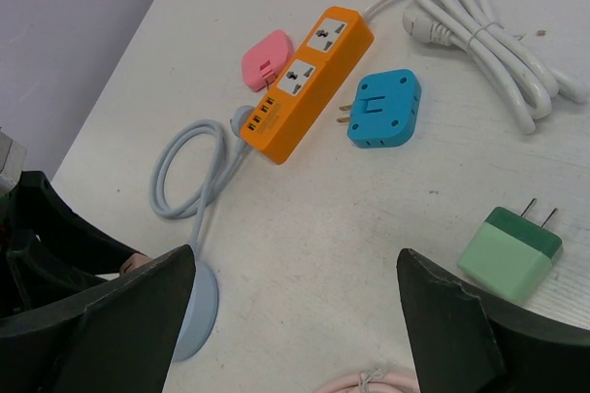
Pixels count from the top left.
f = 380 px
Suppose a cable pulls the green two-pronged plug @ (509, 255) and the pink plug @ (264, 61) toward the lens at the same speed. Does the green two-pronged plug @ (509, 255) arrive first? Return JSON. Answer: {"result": "yes"}
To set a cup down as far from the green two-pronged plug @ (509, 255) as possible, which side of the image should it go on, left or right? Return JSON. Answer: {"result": "left"}
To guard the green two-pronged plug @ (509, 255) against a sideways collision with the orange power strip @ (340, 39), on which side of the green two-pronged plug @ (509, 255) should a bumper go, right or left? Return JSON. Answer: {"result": "left"}
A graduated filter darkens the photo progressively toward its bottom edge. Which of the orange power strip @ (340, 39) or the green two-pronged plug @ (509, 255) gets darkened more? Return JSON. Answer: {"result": "the green two-pronged plug"}
